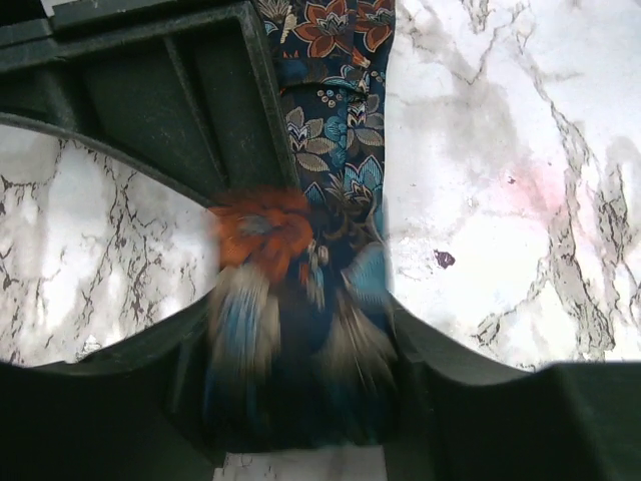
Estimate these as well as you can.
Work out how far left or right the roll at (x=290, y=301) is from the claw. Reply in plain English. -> I'd say 0.2 centimeters left.
